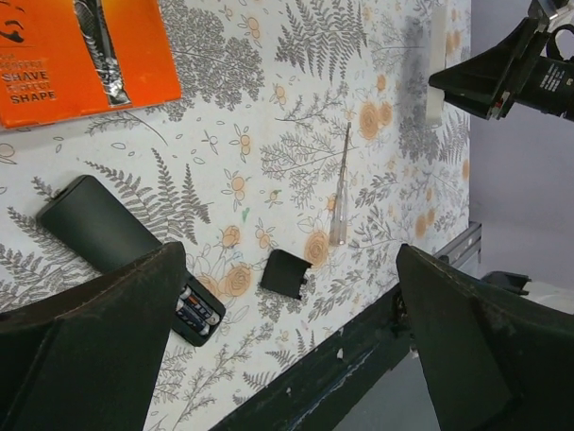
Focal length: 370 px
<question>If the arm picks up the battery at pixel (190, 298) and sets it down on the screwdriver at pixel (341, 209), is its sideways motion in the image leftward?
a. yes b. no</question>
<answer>b</answer>
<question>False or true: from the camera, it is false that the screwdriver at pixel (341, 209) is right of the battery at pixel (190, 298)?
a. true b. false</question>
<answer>b</answer>
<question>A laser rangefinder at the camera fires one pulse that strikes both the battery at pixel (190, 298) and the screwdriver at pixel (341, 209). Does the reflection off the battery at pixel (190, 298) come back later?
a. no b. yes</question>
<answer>a</answer>
